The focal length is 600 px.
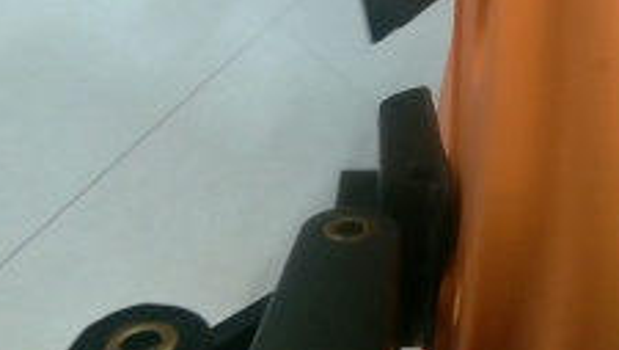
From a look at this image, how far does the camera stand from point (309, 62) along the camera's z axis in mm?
303

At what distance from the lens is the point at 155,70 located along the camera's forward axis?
0.26 meters

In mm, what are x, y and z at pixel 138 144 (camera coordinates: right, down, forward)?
(-63, -11, 237)

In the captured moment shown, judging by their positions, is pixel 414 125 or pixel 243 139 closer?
pixel 414 125

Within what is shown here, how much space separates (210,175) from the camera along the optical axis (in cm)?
24.4

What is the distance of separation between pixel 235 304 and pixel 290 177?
63mm

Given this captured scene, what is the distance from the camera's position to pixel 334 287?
7.1cm

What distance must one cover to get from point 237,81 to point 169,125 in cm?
4.3

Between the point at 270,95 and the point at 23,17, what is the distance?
0.325 feet

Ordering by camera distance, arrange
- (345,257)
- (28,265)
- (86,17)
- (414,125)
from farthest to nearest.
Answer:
1. (86,17)
2. (28,265)
3. (414,125)
4. (345,257)

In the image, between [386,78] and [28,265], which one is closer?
[28,265]

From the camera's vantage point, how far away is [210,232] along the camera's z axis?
0.758ft

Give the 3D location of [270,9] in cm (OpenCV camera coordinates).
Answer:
(-1.8, -8.3, 30.9)

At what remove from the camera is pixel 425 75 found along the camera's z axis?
0.34m

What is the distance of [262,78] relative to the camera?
28.3 centimetres

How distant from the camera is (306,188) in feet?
0.86

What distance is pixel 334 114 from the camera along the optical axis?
292 millimetres

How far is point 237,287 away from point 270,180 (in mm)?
51

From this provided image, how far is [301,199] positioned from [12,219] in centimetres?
10.5

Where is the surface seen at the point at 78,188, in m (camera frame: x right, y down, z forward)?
(-0.078, 0.005, 0.218)

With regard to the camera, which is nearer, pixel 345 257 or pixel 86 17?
pixel 345 257

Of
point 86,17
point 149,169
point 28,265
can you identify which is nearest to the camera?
point 28,265

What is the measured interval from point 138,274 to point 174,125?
0.07 metres
